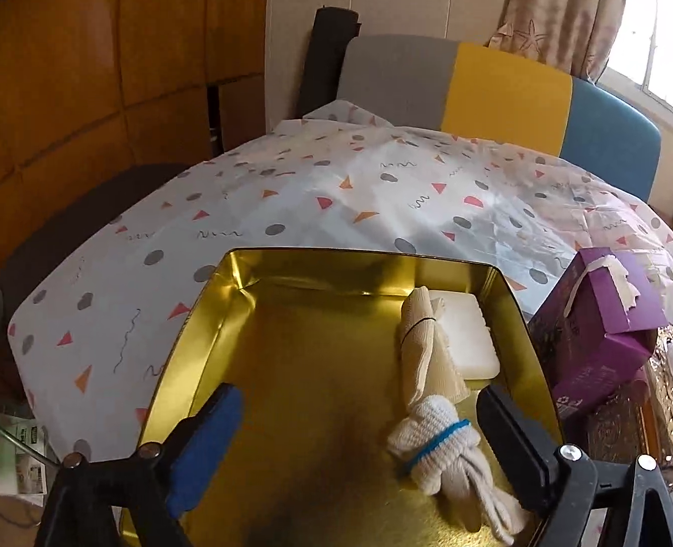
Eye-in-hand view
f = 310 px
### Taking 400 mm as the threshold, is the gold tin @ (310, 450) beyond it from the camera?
No.

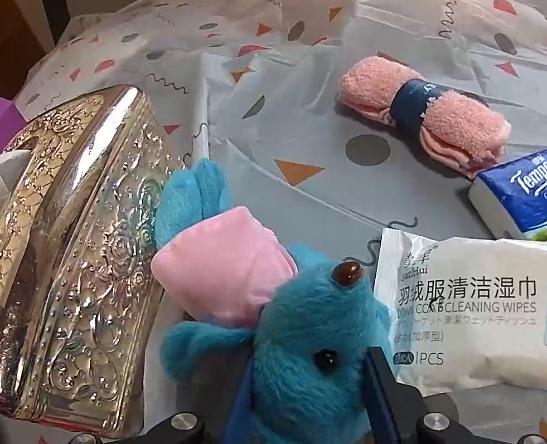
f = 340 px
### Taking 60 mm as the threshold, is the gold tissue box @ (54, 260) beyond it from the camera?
Yes.

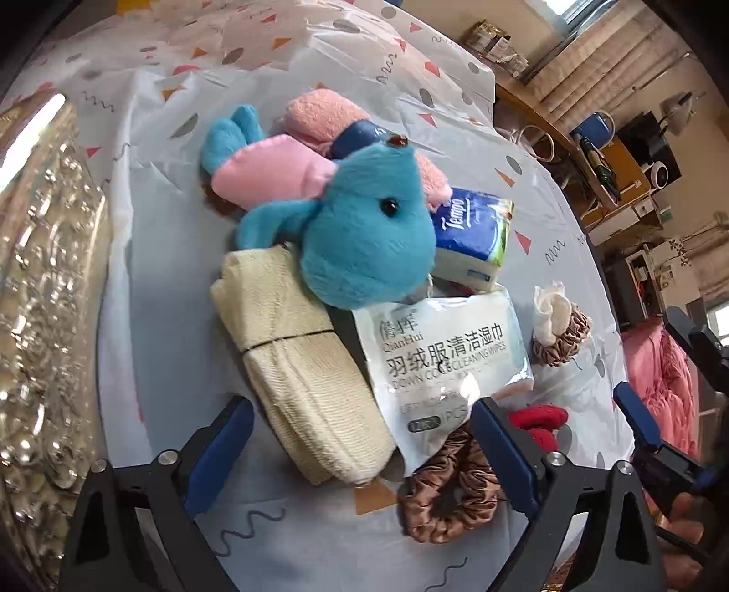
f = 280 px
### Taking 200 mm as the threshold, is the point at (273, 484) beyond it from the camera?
No.

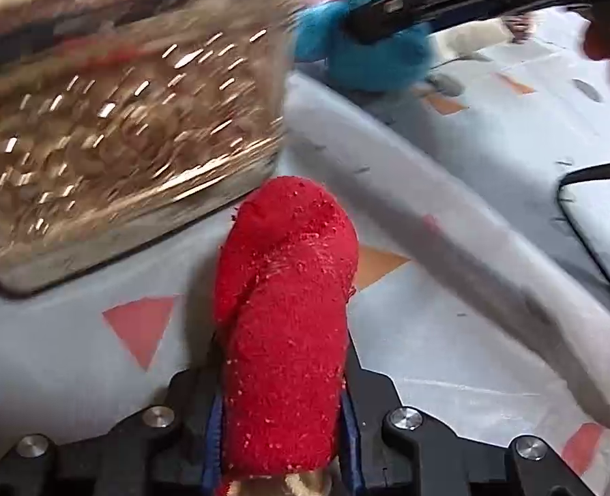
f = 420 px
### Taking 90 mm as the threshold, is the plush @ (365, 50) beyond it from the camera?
Yes.

